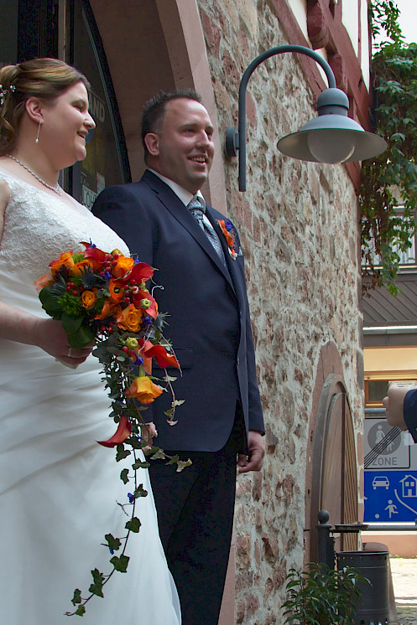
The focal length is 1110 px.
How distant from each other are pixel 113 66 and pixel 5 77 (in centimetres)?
162

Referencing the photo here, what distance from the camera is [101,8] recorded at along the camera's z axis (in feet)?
13.3

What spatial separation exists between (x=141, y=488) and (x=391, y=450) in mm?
7457

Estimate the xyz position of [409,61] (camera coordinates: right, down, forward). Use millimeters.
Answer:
(1845, -2285, 10385)

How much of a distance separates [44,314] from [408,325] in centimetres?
1502

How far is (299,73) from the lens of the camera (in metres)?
6.64

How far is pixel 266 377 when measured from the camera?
17.4 ft

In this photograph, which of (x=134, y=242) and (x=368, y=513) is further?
(x=368, y=513)

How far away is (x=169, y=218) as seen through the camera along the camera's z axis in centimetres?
307

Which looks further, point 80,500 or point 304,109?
point 304,109

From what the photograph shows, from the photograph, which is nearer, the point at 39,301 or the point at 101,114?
the point at 39,301

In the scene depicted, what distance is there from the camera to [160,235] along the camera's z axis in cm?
303

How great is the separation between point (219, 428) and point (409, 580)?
1083 cm

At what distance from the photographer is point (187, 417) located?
9.61 ft

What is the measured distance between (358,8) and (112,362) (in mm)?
7934

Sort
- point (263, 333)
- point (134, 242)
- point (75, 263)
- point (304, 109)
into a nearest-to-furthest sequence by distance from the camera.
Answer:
point (75, 263) → point (134, 242) → point (263, 333) → point (304, 109)

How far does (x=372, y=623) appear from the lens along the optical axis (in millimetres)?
6580

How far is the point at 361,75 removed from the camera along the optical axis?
9.36 meters

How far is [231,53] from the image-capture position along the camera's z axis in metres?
4.97

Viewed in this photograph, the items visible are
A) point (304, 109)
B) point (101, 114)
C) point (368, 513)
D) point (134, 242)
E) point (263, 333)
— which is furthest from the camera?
point (368, 513)

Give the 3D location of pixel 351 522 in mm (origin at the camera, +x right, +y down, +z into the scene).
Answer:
(1179, 1727, 9017)

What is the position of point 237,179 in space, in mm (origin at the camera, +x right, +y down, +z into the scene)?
(127, -566, 4846)

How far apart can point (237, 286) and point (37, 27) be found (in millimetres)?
1352
